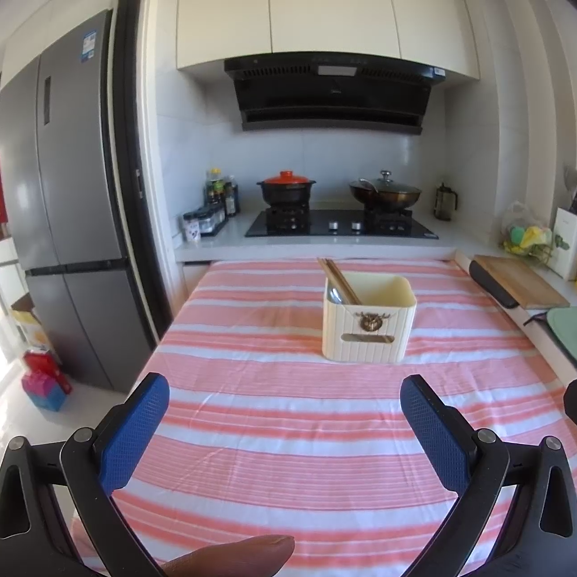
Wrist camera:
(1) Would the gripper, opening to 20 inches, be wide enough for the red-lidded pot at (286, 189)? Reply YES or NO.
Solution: YES
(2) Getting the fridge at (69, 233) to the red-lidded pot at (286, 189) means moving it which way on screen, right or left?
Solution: right
